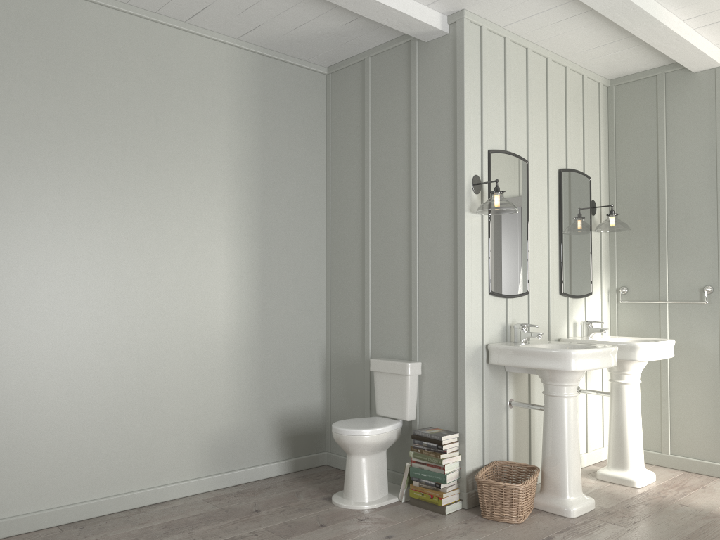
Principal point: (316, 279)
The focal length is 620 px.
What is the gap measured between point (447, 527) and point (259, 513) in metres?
0.99

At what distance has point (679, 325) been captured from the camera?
4.23m

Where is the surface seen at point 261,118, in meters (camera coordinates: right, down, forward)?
(-0.35, -1.04, 4.02)

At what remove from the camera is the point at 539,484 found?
387cm

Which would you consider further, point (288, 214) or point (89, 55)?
point (288, 214)

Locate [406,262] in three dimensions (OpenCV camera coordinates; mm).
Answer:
(547, -105, 3795)

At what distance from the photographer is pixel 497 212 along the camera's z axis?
354cm

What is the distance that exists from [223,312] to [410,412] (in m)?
1.27

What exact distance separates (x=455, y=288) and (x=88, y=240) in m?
2.02

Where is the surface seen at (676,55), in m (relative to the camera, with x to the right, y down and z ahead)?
(2.26, -1.41, 3.90)

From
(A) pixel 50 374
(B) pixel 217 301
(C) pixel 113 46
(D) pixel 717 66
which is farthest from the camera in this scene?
(D) pixel 717 66

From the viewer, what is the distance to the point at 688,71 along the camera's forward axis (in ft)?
13.9

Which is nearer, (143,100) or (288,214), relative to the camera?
(143,100)

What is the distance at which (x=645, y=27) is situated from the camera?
3.49 m

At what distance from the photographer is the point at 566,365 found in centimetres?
318

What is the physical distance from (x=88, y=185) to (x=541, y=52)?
2.92 metres

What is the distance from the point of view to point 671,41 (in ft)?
12.1

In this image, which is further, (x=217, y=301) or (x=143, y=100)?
(x=217, y=301)

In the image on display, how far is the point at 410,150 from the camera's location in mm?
3786

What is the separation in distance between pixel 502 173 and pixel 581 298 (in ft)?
4.04

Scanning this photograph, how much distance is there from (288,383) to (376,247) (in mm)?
1071

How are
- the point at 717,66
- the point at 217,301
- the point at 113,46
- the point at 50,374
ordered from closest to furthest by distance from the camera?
the point at 50,374
the point at 113,46
the point at 217,301
the point at 717,66

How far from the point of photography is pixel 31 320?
10.1 ft
